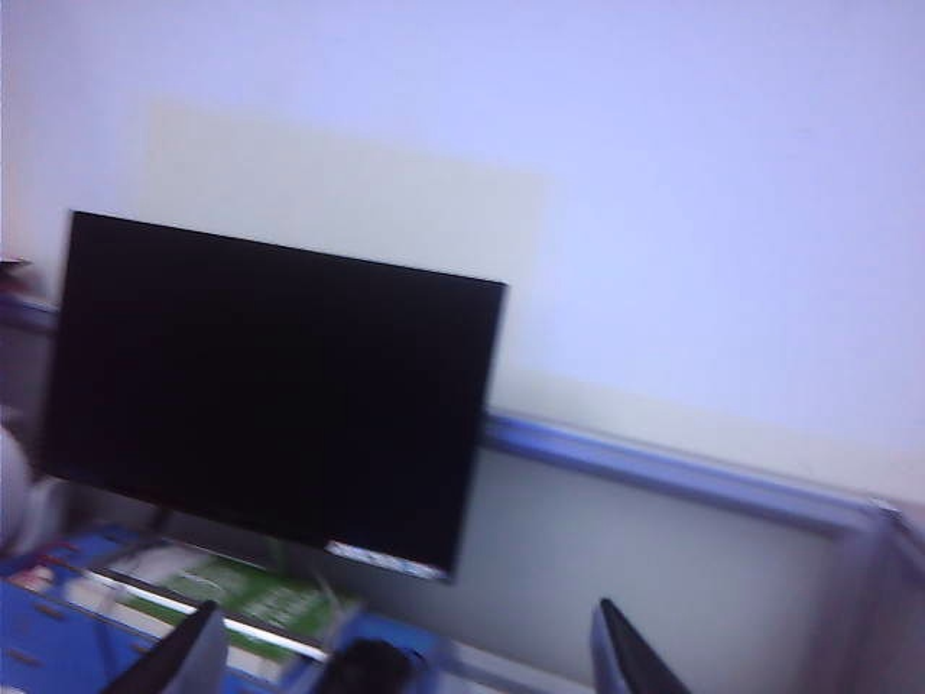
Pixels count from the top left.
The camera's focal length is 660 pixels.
(1) Is the monitor's width under 26 inches? (Y/N)
Solution: Y
(2) Depth to the monitor, please. Answer in inches. Roughly is fine.
Solution: 29 inches
